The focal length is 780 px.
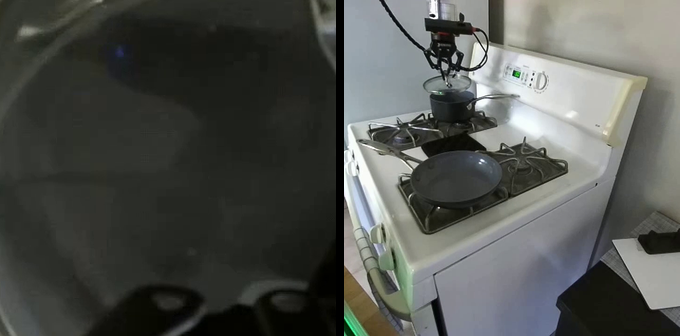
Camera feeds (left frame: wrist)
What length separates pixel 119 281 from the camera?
18.9 centimetres

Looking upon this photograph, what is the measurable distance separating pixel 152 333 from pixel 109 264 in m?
0.076

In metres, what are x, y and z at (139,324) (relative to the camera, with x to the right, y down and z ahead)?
(-0.004, 0.023, 0.116)

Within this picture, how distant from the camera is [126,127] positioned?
181 mm

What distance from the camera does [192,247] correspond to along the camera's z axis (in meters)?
0.186

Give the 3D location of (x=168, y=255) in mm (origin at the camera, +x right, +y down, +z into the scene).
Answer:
(0, 21, 187)

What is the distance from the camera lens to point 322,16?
154 millimetres

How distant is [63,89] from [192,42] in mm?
32

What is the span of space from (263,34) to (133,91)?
0.032m

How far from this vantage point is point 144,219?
186 millimetres

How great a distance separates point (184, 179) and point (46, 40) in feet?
0.145

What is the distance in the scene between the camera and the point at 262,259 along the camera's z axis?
7.32 inches

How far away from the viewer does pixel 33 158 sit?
185 millimetres

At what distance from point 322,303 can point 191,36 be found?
3.01 inches

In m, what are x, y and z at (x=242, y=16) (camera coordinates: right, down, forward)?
(0.017, -0.034, 0.173)

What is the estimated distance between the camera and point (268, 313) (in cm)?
12.0

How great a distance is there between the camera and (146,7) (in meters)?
0.175
